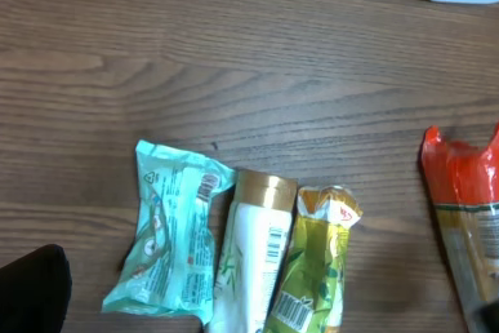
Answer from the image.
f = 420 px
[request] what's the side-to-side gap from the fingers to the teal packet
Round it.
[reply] Approximately 2 centimeters left.
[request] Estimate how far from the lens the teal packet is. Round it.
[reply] 8 centimeters from the camera.
